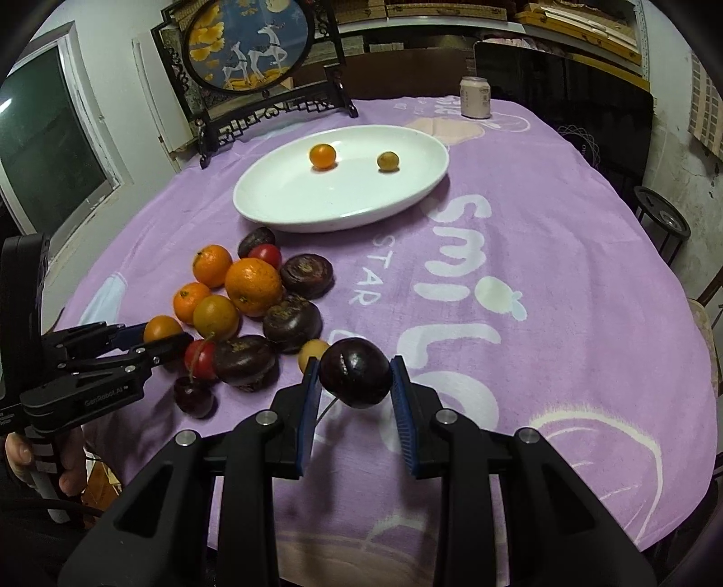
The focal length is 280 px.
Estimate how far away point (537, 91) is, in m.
1.72
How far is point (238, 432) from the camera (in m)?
0.07
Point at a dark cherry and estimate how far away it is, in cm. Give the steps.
Position in the image: (355, 373)
Edges: (327, 349), (386, 395)
Apparent size = √((386 - 327)² + (395 - 349)²) = 75 px
Actual size ≈ 3.2 cm
Distance = focal length × actual size / apparent size = 280 × 3.2 / 75 = 11.9 cm
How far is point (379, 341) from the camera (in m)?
0.18
